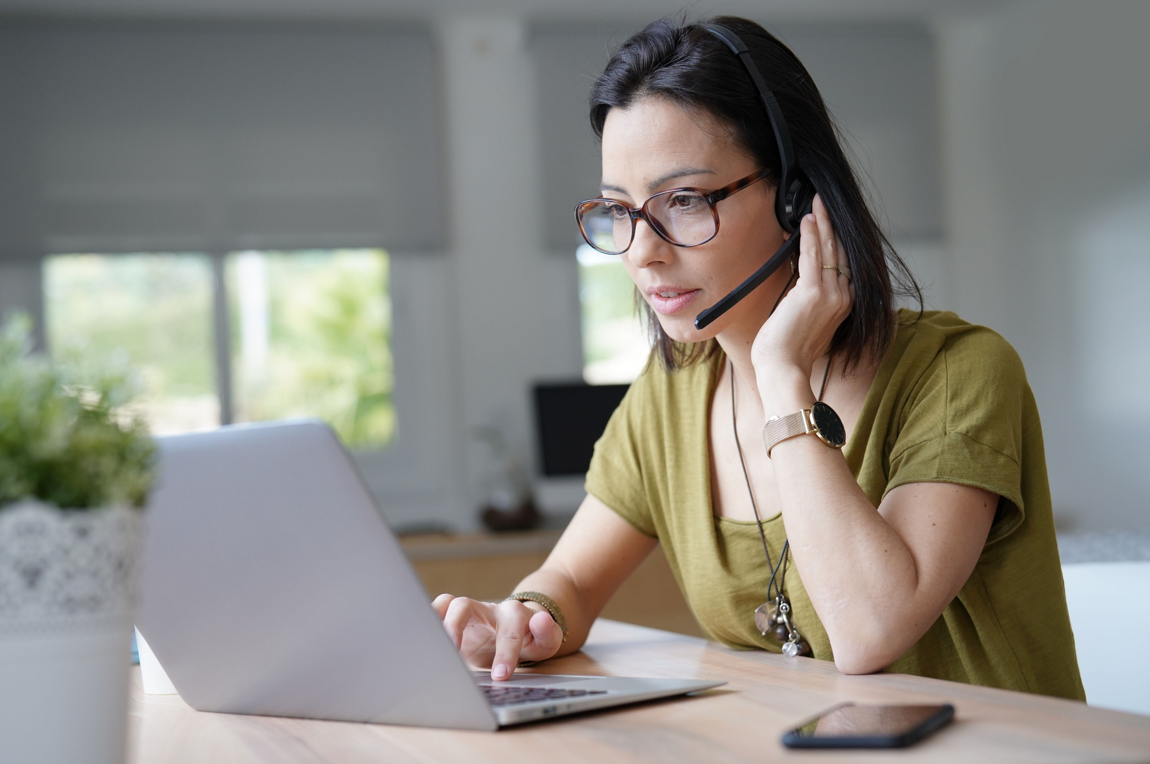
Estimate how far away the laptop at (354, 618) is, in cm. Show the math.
Edges: (143, 640), (715, 681)
Actual span ≈ 36.2 cm
Apparent span = sqrt((715 - 143)^2 + (681 - 640)^2) = 573 px
Focal length ≈ 1040 px
Distance from the camera = focal length * actual span / apparent span = 1040 * 36.2 / 573 = 65.7 cm
